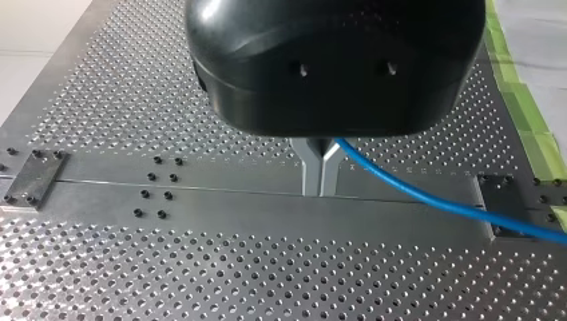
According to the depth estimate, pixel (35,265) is 47.4 centimeters from the camera.
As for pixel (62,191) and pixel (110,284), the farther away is pixel (62,191).
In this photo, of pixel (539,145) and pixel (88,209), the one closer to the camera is pixel (88,209).
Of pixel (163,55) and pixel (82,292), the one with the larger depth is pixel (163,55).
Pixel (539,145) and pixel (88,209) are 64.3 centimeters apart.
